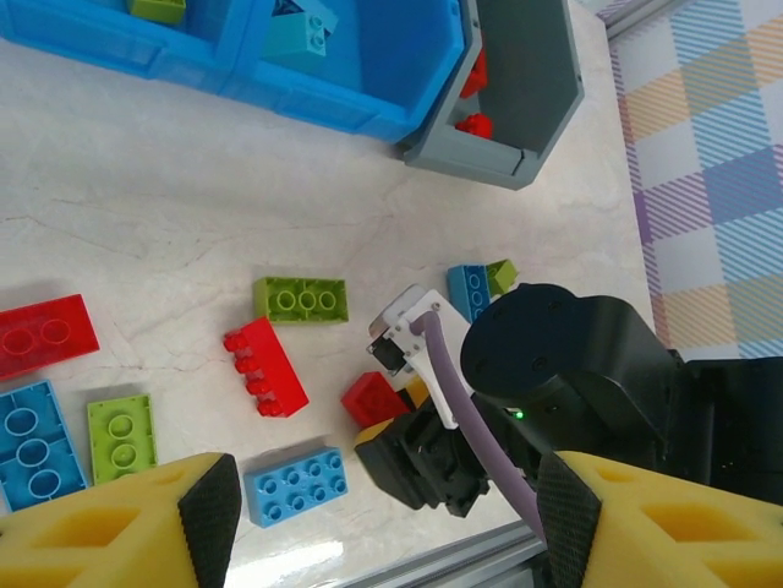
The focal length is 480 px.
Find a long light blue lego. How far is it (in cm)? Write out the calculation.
Location: (284, 490)
Opposite edges: (248, 503), (344, 472)
Size in the image = sqrt((344 - 248)^2 + (503 - 472)^2) = 101 px
Physical size ≈ 6.6 cm
Depth = focal length * physical size / size in the image = 480 * 6.6 / 101 = 31.4 cm
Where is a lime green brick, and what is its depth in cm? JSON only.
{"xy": [120, 423], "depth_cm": 26.4}
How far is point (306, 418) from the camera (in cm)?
34.1
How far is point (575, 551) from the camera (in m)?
0.077
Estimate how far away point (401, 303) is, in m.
0.283
